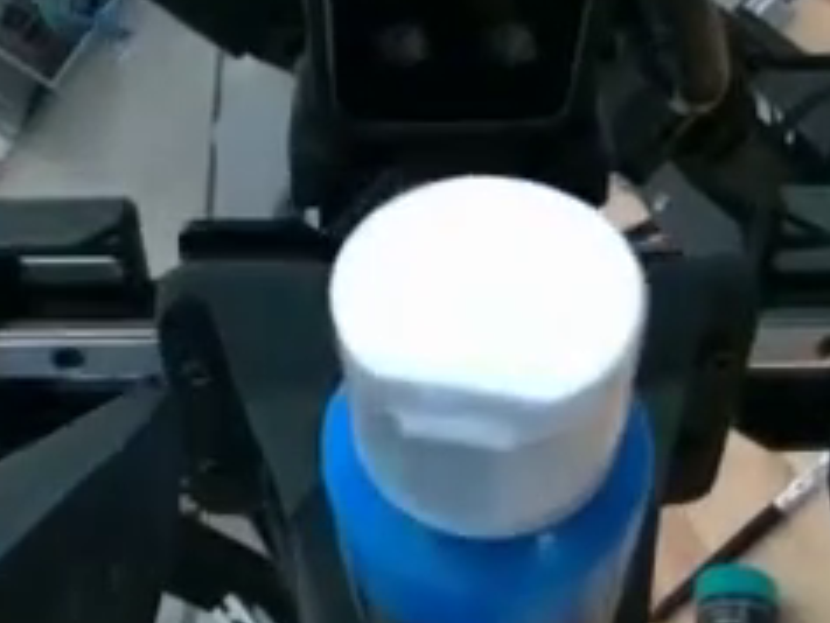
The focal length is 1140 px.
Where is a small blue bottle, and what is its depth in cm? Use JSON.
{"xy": [485, 418], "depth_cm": 8.9}
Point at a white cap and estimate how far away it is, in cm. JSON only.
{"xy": [485, 271], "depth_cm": 9.6}
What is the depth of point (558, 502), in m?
0.099
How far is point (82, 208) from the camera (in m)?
0.203
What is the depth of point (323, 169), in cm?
20.4
